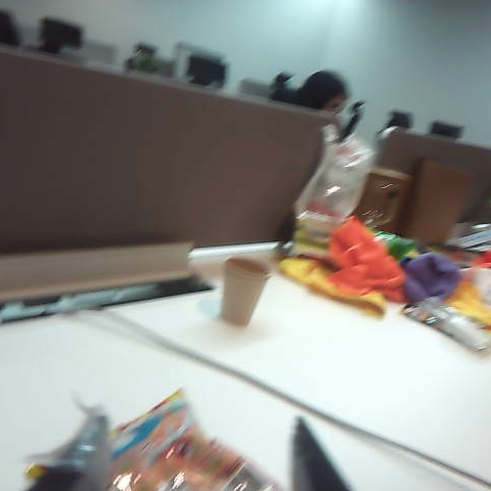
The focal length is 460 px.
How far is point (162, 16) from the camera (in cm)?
342.2
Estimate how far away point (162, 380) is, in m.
0.589
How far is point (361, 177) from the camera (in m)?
1.069
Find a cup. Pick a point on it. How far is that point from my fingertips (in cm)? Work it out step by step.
Where the fingertips would meet: pixel (198, 432), depth ≈ 9.5 cm
Cup: pixel (246, 275), depth ≈ 71.6 cm
Ahead = object depth − fingertip depth = 71.6 − 9.5 = 62.1 cm
Right of the fingertips ≈ 1.2 cm
Down from the fingertips ≈ 0.7 cm
Total distance = √(ahead² + right² + down²) = √(62.1² + 1.2² + 0.7²) = 62.1 cm
